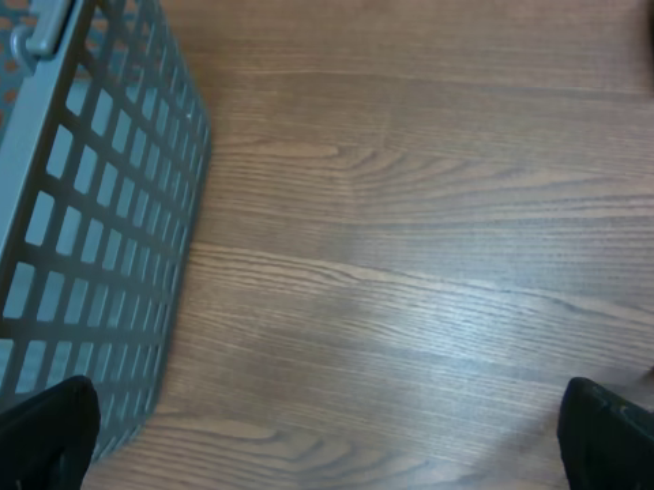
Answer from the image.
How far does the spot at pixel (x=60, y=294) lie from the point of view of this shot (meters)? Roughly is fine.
The spot at pixel (x=60, y=294) sits about 0.24 m away.
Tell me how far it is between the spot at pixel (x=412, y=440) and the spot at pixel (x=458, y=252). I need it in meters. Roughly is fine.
roughly 0.18 m
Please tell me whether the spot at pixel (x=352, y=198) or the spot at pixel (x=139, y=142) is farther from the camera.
I think the spot at pixel (x=352, y=198).
